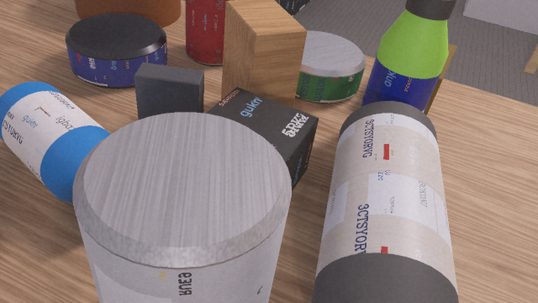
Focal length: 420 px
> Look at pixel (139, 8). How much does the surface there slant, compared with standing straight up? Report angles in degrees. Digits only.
0
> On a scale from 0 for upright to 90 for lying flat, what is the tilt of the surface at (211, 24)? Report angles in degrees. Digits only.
0
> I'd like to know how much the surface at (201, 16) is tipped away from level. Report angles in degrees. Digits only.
90
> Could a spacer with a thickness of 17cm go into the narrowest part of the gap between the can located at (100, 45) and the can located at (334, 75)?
No
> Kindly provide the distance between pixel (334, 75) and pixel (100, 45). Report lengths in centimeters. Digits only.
20
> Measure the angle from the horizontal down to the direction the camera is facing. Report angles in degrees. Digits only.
40
